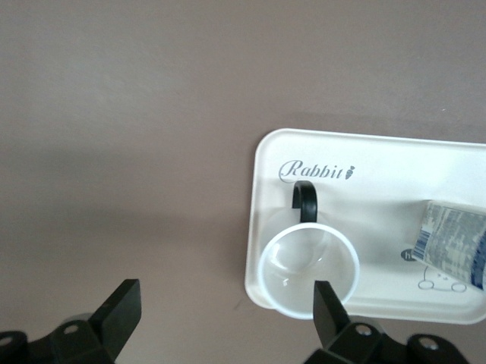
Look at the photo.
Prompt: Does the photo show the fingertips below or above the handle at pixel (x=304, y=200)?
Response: below

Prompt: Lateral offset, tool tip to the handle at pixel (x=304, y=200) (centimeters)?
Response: 6.6 cm right

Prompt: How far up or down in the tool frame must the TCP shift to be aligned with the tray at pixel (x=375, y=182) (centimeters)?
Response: 5.0 cm up

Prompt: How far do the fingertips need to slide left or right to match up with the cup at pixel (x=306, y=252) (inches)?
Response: 3.3 in right

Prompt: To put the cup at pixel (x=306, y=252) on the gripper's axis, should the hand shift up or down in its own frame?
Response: down

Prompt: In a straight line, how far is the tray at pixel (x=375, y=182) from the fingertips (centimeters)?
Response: 25.0 cm

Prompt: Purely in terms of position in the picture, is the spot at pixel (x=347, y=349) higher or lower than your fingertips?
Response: lower

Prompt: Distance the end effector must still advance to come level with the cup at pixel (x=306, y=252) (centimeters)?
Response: 19.1 cm

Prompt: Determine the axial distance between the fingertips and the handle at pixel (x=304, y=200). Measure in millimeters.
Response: 114 mm

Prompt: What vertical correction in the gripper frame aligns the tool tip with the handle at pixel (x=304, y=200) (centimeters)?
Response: 3.8 cm up

